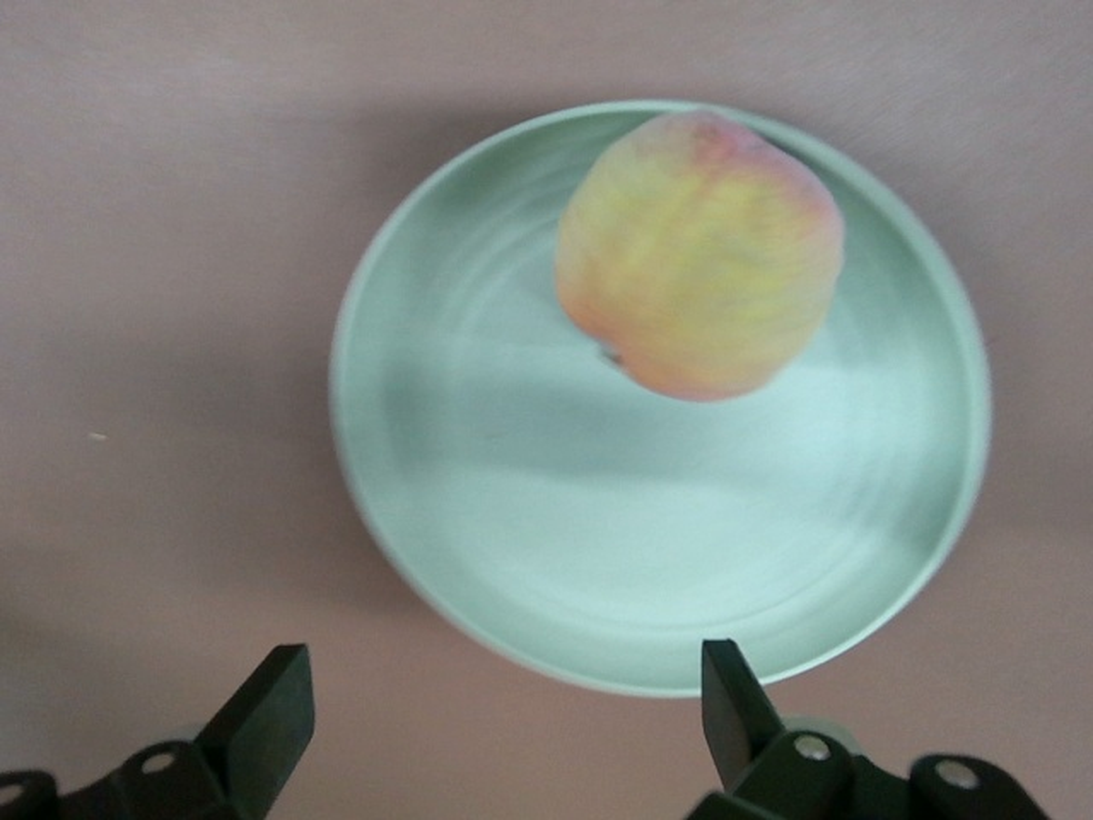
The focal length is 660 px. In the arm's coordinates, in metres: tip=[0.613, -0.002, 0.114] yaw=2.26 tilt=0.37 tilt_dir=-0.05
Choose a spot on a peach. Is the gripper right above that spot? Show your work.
Peach: pixel (701, 253)
Going straight down, the gripper lands at: (591, 458)
Error right in the picture ≈ 0.038 m
Error up in the picture ≈ 0.090 m
Picture right, in the arm's axes = (cos(yaw), sin(yaw)) = (cos(2.26), sin(2.26)) = (-0.636, 0.772)
Picture up, in the arm's axes = (-sin(yaw), cos(yaw)) = (-0.772, -0.636)
Move = error right · picture right + error up · picture up = 0.038 · (-0.636, 0.772) + 0.090 · (-0.772, -0.636) = (-0.094, -0.028) m
Target = tip + move = (0.613, -0.002) + (-0.094, -0.028) = (0.519, -0.030) m
Length of the move = √((-0.094)² + (-0.028)²) = 0.098 m
Lined up (within 0.02 m)? 0.098 ≥ 0.02, so no
